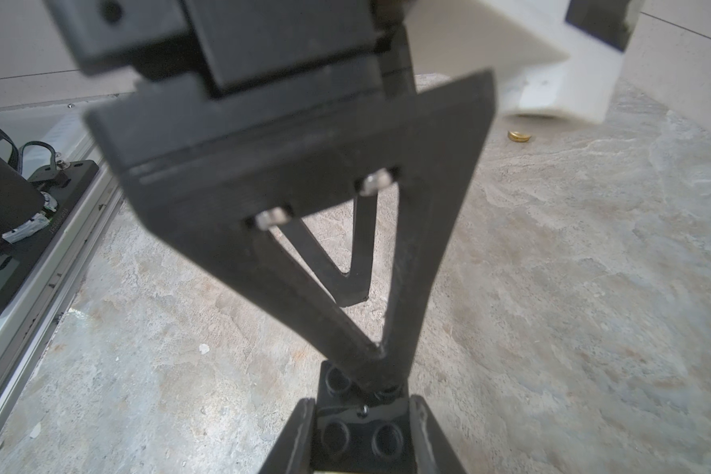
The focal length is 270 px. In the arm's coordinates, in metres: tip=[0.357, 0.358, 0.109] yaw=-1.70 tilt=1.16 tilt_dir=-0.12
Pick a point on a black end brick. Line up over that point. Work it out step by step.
Black end brick: pixel (360, 435)
Spot straight below the gripper: (359, 409)
Offset right in the picture ≈ 0.000 m
Offset up in the picture ≈ -0.009 m
Picture right, in the arm's axes = (cos(yaw), sin(yaw)) = (cos(-1.70), sin(-1.70)) = (-0.129, -0.992)
Picture up, in the arm's axes = (-sin(yaw), cos(yaw)) = (0.992, -0.129)
Move = offset right × picture right + offset up × picture up = 0.000 × (-0.129, -0.992) + (-0.009) × (0.992, -0.129) = (-0.009, 0.001) m
Target = tip + move = (0.357, 0.358) + (-0.009, 0.001) = (0.348, 0.359) m
Distance to move = √((-0.009)² + 0.001²) = 0.009 m
Lined up before the move (within 0.02 m)? 0.009 < 0.02, so yes
